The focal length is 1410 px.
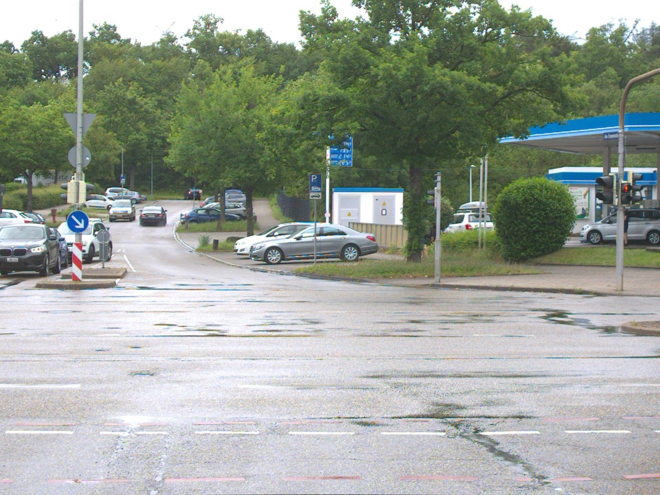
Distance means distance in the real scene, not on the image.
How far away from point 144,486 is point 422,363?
27.3 ft

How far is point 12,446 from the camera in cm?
992

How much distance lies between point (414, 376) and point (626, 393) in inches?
90.2

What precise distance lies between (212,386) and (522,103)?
103 ft

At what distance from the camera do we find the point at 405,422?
452 inches

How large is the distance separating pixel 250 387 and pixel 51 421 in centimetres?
282

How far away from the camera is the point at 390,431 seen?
442 inches

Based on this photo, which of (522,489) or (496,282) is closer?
(522,489)

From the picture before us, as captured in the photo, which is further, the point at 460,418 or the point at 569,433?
the point at 460,418

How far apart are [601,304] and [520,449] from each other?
66.7ft

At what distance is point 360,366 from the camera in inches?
628

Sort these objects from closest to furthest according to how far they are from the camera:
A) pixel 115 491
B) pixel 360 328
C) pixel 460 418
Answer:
pixel 115 491
pixel 460 418
pixel 360 328

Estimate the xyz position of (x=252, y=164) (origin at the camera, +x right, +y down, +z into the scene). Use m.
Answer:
(-3.71, -3.92, 67.56)

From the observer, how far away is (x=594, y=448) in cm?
999

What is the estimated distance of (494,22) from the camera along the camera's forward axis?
43.9 metres

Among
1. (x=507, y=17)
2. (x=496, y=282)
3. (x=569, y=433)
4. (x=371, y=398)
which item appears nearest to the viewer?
(x=569, y=433)

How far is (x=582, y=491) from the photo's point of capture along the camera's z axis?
853 centimetres

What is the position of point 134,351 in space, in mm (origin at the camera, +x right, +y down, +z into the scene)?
(-2415, 1273, 17424)

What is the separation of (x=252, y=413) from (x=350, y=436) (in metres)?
1.49

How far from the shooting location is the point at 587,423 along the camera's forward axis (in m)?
11.6

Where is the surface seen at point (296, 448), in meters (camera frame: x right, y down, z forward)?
(-0.23, 1.40, 9.93)

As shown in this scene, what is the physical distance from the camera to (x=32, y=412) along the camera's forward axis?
38.5 ft

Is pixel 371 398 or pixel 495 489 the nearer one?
pixel 495 489
